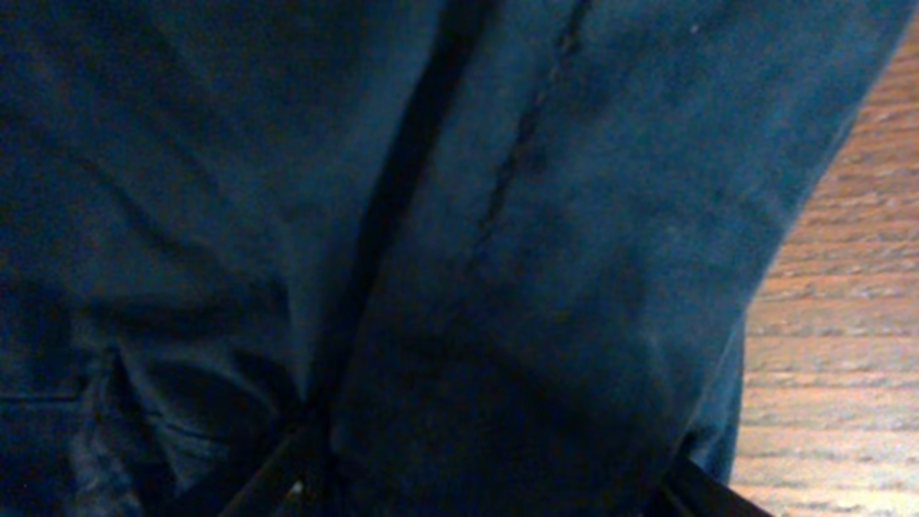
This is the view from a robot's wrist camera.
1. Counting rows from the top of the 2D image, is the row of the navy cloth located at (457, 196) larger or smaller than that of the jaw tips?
smaller
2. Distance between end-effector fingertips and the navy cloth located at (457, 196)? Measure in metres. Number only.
0.046
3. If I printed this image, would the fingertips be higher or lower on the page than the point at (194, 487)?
higher
